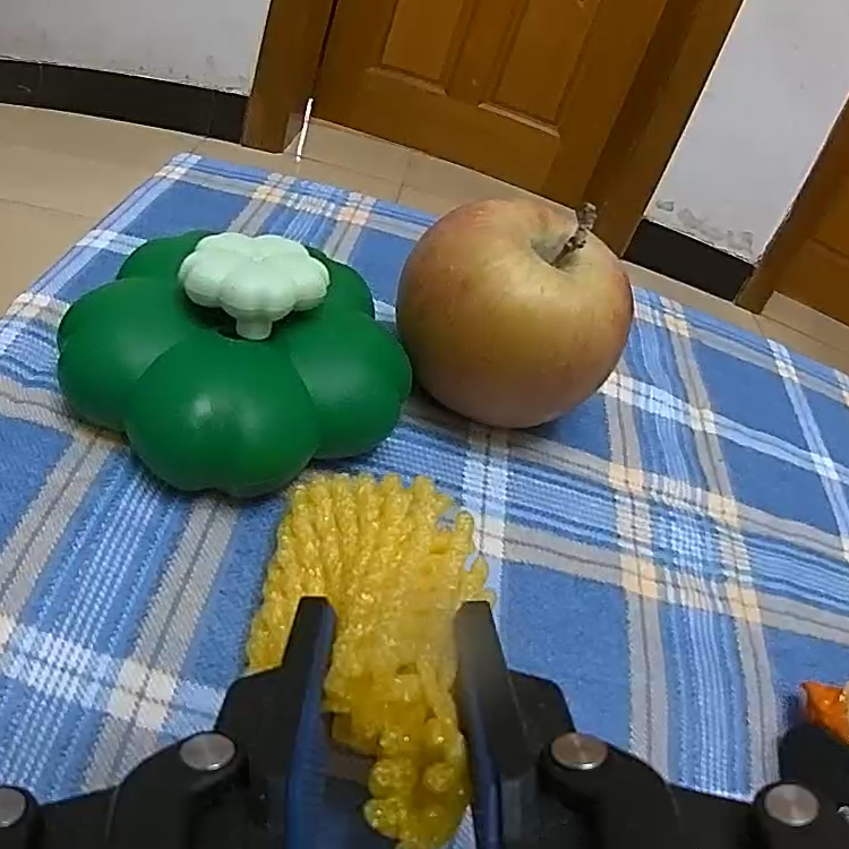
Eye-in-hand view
What's the z-distance of the apple @ (514, 303) from the camera (cm)? Number only. -> 17.6
Could a parallel gripper set to 20 cm close around the apple @ (514, 303)? Write 1 for yes and 0 for no. -> 1
I'd like the distance from the camera to the green flower-shaped box @ (225, 411). (Unit: cm) Number only. -> 15.5
